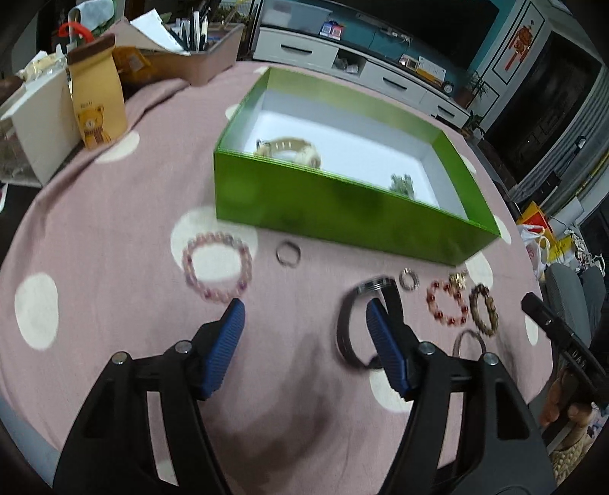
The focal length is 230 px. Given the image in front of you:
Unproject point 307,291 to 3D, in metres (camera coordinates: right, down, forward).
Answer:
(0.002, 0.038, 0.176)

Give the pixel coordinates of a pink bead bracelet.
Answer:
(218,271)

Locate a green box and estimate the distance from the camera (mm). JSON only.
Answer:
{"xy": [343, 213], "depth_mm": 171}

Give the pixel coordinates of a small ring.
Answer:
(288, 254)

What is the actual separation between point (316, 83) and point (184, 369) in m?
0.318

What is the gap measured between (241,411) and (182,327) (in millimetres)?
68

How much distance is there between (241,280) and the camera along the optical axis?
166 millimetres

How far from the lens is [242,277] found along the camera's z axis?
0.167 m

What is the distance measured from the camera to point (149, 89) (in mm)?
238

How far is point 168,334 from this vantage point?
0.129 meters

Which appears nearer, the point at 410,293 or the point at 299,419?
the point at 299,419

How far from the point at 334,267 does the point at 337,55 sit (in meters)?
1.890

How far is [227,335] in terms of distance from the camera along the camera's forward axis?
9.0 cm

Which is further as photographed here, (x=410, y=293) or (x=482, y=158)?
(x=482, y=158)

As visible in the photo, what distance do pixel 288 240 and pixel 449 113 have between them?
2.320m

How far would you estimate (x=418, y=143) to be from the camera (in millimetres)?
316

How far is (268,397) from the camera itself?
127 millimetres

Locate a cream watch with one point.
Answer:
(293, 149)

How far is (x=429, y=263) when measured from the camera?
22.9cm

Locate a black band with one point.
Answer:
[352, 324]

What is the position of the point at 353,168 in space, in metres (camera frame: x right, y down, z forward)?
(0.060, -0.088, 0.271)

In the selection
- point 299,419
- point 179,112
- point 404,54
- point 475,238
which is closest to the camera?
point 299,419

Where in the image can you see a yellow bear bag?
(97, 95)
